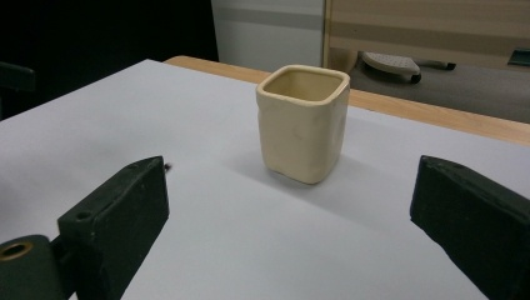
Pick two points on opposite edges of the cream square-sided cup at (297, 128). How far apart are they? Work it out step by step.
True size: about 12.7 cm
Edge pixels: (292, 177), (305, 67)
Apparent size = sqrt((305 - 292)^2 + (177 - 67)^2) = 111 px
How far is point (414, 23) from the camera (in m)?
1.22
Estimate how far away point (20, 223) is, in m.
0.30
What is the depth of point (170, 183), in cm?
33.1
